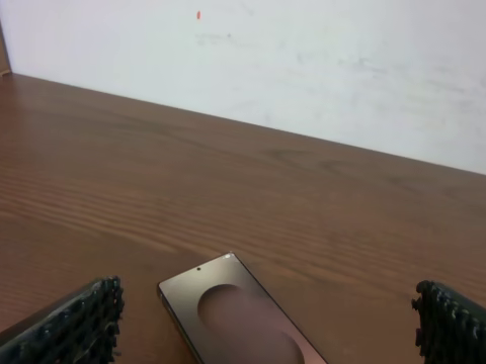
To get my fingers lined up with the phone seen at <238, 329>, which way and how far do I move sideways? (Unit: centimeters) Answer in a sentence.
To line the gripper up with the phone seen at <238, 329>, it needs to move 3.0 cm left.
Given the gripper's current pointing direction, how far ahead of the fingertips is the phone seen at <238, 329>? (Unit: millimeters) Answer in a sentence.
To be level with the phone seen at <238, 329>, the gripper must still advance 109 mm.
